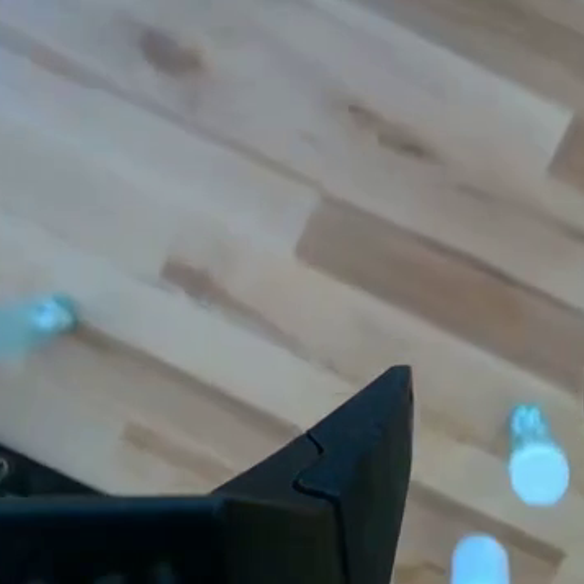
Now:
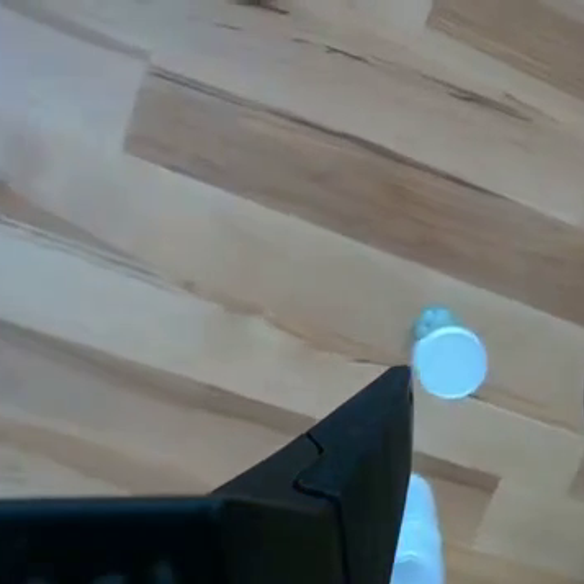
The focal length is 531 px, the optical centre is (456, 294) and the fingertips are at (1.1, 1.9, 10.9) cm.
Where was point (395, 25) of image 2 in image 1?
[519, 171]
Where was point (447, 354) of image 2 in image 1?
[538, 467]
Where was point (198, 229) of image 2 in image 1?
[343, 324]
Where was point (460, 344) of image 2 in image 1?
[549, 463]
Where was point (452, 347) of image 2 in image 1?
[542, 464]
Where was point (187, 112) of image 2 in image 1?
[345, 230]
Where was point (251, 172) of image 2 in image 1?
[389, 282]
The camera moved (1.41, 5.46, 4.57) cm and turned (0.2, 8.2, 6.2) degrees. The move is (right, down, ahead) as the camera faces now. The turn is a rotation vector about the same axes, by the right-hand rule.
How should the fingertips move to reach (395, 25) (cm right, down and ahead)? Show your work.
Same point in image 1: (519, 171)
Lens distortion: small
Corrected for the turn = (519, 171) rotated by (-0.2, -8.2, -6.2) degrees = (429, 172)
Disparity in y = 172 − 25 = 147 px
Pixels from centre = 172 − 294 = -122 px
Depth = (focal length × move down − pixels from centre × move ahead) ÷ disparity = (531 × 5.46 − (-122) × 4.57) ÷ 147 = (2899.26 − (-557.54)) ÷ 147 = 3456.8 ÷ 147 = 23.5 cm
Right of the camera = (x − centre x) × depth ÷ focal length = (395 − 456) × 23.5 ÷ 531 = -2.7 cm
Down from the camera = (y − centre y) × depth ÷ focal length = (25 − 294) × 23.5 ÷ 531 = -11.9 cm
From the fingertips = (right, down, depth) − fingertips = (-2.7, -11.9, 23.5) − (1.1, 1.9, 10.9) = (-3.8, -13.8, 12.6) cm
Would closing now pinch that exact spot? no
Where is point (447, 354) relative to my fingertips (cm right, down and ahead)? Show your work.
Same point in image 1: (538, 467)
Lens distortion: small
Corrected for the turn = (538, 467) rotated by (-0.2, -8.2, -6.2) degrees = (480, 461)
Disparity in y = 461 − 354 = 107 px
Pixels from centre = 461 − 294 = 167 px
Depth = (focal length × move down − pixels from centre × move ahead) ÷ disparity = (531 × 5.46 − 167 × 4.57) ÷ 107 = (2899.26 − 763.19) ÷ 107 = 2136.07 ÷ 107 = 20.0 cm
Right of the camera = (x − centre x) × depth ÷ focal length = (447 − 456) × 20.0 ÷ 531 = -0.3 cm
Down from the camera = (y − centre y) × depth ÷ focal length = (354 − 294) × 20.0 ÷ 531 = 2.3 cm
From the fingertips = (right, down, depth) − fingertips = (-0.3, 2.3, 20.0) − (1.1, 1.9, 10.9) = (-1.4, 0.4, 9.1) cm
Would closing now pinch that exact spot? no
